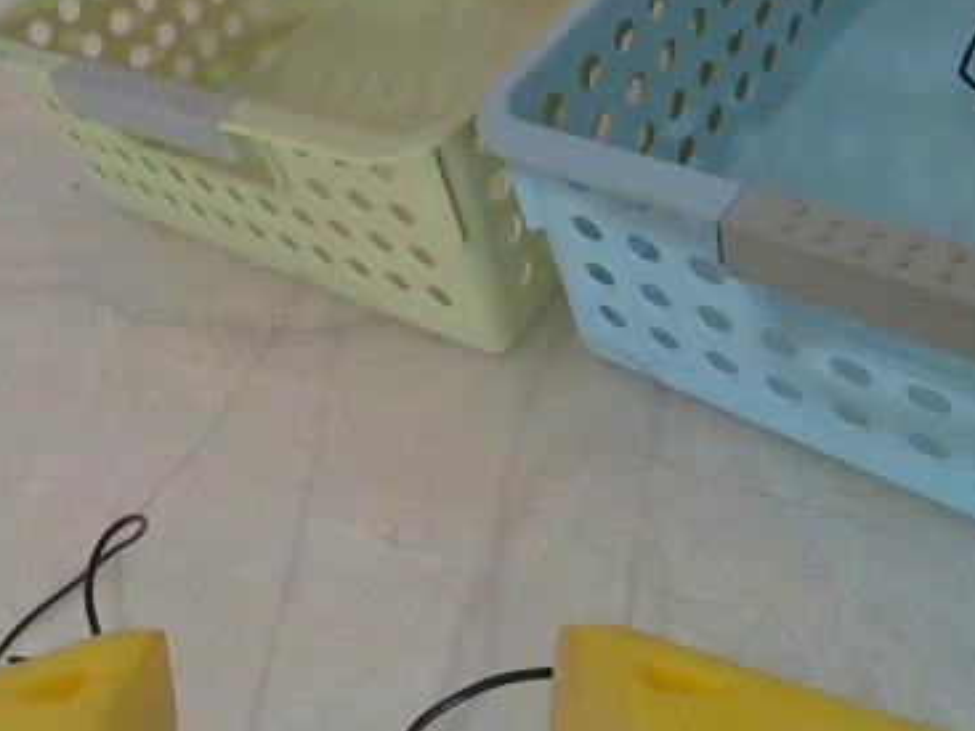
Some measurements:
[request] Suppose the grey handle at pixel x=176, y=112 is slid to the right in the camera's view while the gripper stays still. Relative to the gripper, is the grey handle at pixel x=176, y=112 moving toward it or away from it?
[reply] toward it
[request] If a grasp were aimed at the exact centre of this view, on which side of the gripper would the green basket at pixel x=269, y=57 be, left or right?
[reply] left
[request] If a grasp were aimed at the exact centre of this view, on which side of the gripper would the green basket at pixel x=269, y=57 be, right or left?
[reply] left
